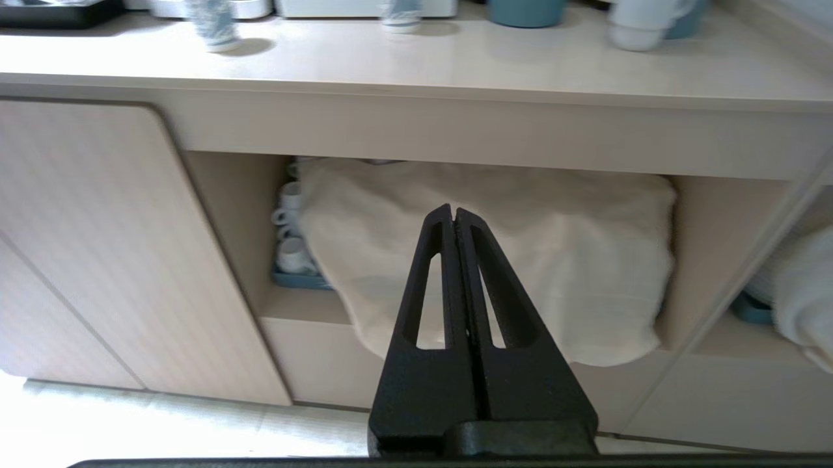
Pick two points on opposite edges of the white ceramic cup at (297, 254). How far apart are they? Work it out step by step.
Real size ≈ 7.5 cm
Endpoints: (297, 238), (297, 273)
Apparent size = 273 − 238 = 35 px
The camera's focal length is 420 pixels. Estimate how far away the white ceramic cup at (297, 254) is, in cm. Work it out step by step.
Depth = focal length × real size / apparent size = 420 × 7.5 / 35 = 90.0 cm
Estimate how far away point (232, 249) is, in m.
0.734
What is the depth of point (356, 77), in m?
0.501
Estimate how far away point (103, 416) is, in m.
1.123
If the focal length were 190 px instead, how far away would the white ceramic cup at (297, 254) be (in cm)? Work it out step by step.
Depth = focal length × real size / apparent size = 190 × 7.5 / 35 = 40.7 cm
